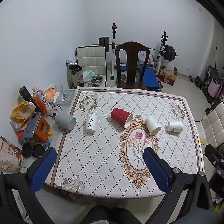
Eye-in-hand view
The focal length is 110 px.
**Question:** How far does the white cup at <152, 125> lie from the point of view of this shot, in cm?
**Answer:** About 51.2 centimetres.

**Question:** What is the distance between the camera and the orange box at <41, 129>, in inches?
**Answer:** Estimated at 20.8 inches.

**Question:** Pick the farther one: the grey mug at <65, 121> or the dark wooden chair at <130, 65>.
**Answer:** The dark wooden chair sits farther back.

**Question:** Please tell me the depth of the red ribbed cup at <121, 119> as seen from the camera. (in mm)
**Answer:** I'd estimate 544 millimetres.

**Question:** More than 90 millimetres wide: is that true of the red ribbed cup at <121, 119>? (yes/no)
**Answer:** no

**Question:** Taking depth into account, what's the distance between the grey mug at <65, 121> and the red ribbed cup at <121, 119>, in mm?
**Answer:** Straight line: 295 millimetres.

